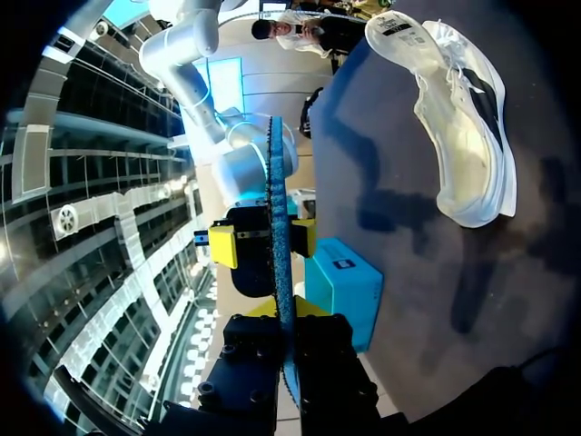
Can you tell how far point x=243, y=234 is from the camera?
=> Roughly 208 millimeters
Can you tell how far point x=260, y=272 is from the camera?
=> Roughly 219 millimeters
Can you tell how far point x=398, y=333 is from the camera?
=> Roughly 350 millimeters
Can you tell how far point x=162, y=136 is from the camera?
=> Roughly 4560 millimeters
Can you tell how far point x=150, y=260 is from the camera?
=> Roughly 4205 millimeters
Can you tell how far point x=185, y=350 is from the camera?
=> Roughly 4140 millimeters
